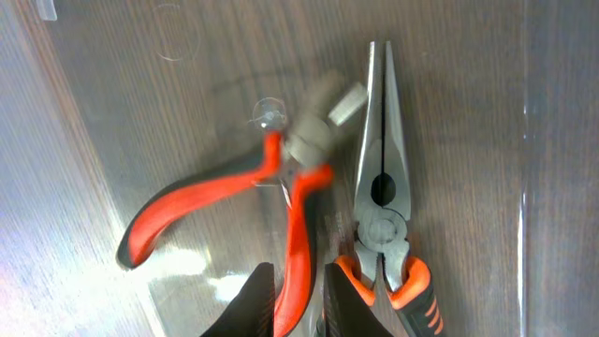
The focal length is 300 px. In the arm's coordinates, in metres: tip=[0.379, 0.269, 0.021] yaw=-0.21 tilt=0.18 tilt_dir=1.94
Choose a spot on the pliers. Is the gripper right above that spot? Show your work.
Pliers: at (384, 200)
Spot straight below the gripper: (301, 248)
Gap right in the picture ~ 0.028 m
Gap up in the picture ~ 0.020 m
Picture right, in the arm's axes = (cos(yaw), sin(yaw)) = (cos(-0.21), sin(-0.21)) = (0.978, -0.208)
Picture up, in the arm's axes = (-sin(yaw), cos(yaw)) = (0.208, 0.978)
Move = gap right * picture right + gap up * picture up = 0.028 * (0.978, -0.208) + 0.020 * (0.208, 0.978) = (0.032, 0.014) m
Target = tip + move = (0.379, 0.269) + (0.032, 0.014) = (0.411, 0.283) m
Length of the move = sqrt(0.032**2 + 0.014**2) = 0.035 m
Lined up (within 0.02 m)? 0.035 >= 0.02, so no
